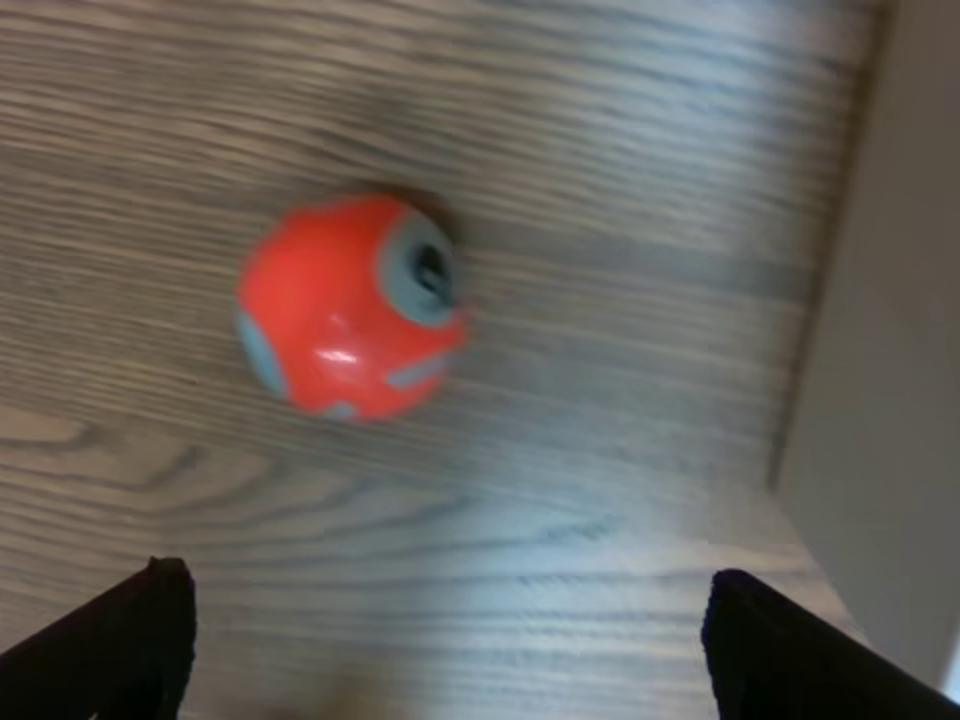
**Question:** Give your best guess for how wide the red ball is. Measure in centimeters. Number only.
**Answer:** 5.2

